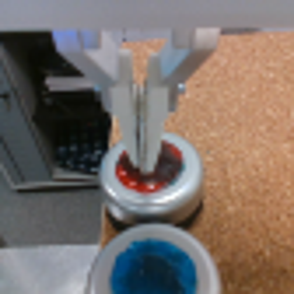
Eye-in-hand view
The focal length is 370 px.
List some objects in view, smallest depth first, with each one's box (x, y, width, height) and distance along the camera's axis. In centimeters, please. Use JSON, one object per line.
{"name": "white cup", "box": [88, 224, 132, 70], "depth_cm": 18.1}
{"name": "silver metal container", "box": [102, 133, 101, 91], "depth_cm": 22.0}
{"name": "gray metal cabinet", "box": [0, 46, 52, 140], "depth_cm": 170.2}

